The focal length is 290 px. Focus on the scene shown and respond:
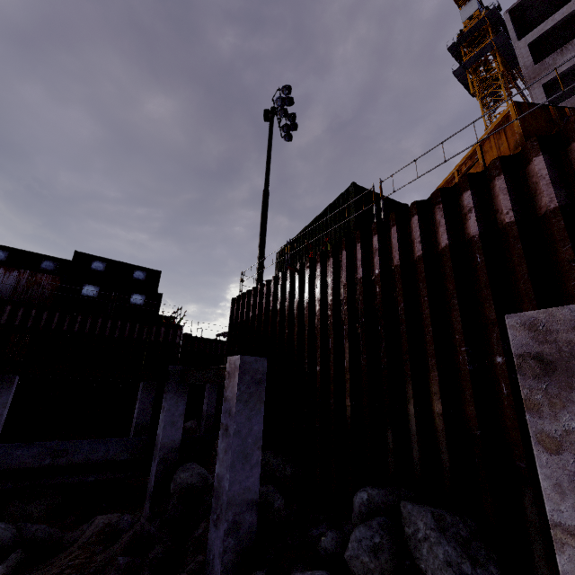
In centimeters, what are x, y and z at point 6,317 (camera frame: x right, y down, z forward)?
(-1421, 152, 1455)

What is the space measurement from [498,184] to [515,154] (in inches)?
22.5

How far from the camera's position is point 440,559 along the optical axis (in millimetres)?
3410

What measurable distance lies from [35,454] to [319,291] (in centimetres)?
968

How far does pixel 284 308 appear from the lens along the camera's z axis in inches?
369

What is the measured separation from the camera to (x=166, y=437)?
884 centimetres

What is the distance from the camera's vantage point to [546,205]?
13.4 feet

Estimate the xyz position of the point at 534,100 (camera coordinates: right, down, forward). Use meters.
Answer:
(16.49, -12.52, 19.22)

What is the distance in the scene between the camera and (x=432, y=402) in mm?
4848

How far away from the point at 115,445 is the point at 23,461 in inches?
91.0

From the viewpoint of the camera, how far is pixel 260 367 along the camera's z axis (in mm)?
5742

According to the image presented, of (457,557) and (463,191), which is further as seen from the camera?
(463,191)

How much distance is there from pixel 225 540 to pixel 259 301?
710cm

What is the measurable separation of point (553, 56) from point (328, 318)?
82.9ft

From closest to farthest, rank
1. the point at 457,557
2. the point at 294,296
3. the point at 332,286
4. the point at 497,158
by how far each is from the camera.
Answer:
1. the point at 457,557
2. the point at 497,158
3. the point at 332,286
4. the point at 294,296

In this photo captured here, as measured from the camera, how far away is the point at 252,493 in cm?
503

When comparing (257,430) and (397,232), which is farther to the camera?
(397,232)

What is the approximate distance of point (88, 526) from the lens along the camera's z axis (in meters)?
7.89

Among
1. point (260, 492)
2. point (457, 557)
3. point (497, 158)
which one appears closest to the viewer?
point (457, 557)

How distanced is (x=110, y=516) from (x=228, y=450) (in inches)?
249

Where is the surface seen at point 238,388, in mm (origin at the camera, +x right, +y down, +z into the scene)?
(-914, 1887, 5367)

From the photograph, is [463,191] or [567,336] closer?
[567,336]

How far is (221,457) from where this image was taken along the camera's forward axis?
207 inches
